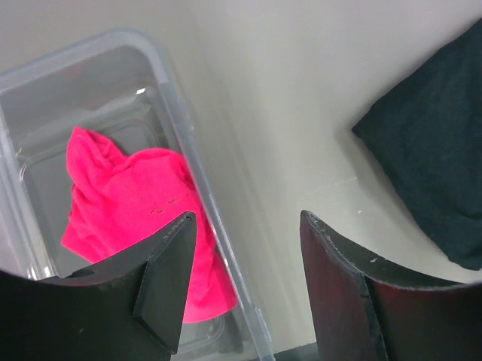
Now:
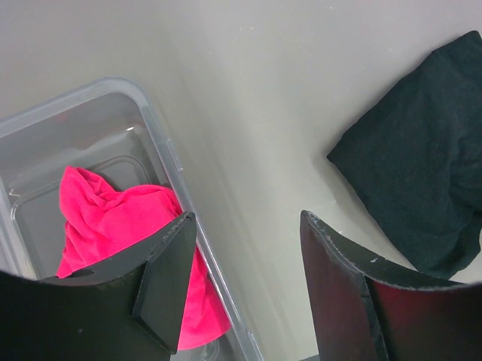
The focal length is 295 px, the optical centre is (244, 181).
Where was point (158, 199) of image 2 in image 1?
[167, 164]
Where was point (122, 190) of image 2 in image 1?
[130, 154]
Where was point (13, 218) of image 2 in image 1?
[21, 179]
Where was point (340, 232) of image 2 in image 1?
[361, 213]
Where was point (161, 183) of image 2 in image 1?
[171, 148]
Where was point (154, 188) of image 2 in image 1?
[163, 152]
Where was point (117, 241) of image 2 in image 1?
[123, 205]
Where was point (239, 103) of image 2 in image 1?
[260, 67]
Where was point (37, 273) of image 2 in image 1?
[44, 237]
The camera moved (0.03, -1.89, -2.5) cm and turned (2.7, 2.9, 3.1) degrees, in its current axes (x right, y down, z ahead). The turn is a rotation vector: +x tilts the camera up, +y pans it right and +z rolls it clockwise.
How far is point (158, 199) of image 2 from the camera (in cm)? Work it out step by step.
In image 1: (167, 164)
Lens distortion: small
Corrected for the turn = (167, 164) rotated by (-2.7, -2.9, -3.1) degrees = (150, 182)
Shift in y = 182 - 199 = -17 px
Pixels from centre = 182 - 181 = 1 px
Depth = (focal length * move down - pixels from centre * move ahead) / shift = (295 * (-1.89) - 1 * (-2.5)) / (-17) = (-557.55 - (-2.5)) / (-17) = -555.05 / (-17) = 32.6 cm
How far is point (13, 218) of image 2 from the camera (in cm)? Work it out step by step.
In image 1: (21, 179)
Lens distortion: small
Corrected for the turn = (21, 179) rotated by (-2.7, -2.9, -3.1) degrees = (-3, 206)
Shift in x = -3 - 13 = -16 px
Pixels from centre = -3 - 244 = -247 px
Depth = (focal length * move right - pixels from centre * move ahead) / shift = (295 * 0.03 - (-247) * (-2.5)) / (-16) = (8.85 - 617.5) / (-16) = -608.65 / (-16) = 38.0 cm
